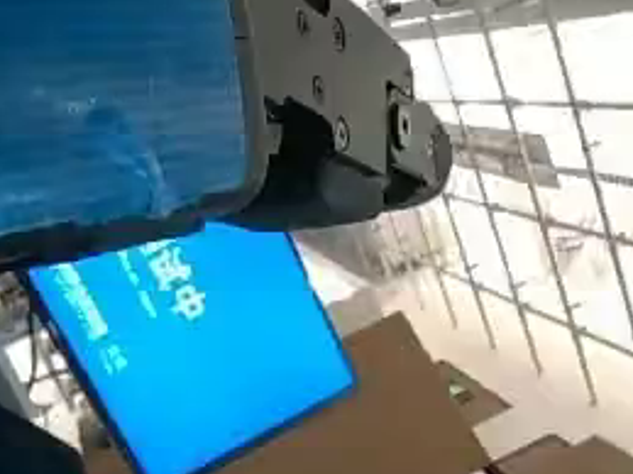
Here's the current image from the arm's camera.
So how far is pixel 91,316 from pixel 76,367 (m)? 0.07
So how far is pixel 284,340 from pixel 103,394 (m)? 0.26
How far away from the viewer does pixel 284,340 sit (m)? 1.32
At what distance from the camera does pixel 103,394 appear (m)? 1.22
